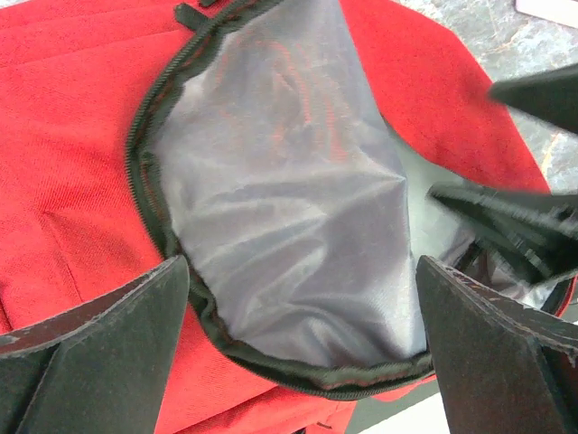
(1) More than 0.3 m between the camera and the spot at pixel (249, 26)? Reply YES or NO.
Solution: NO.
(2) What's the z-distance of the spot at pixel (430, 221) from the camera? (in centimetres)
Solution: 33.2 cm.
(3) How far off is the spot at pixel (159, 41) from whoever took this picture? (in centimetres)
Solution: 23.5 cm.
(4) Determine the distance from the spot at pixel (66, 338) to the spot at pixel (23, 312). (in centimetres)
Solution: 19.2 cm.
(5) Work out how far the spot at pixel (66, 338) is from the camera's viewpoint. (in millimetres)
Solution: 78 mm.
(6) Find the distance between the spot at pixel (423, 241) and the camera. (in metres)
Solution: 0.336 m.
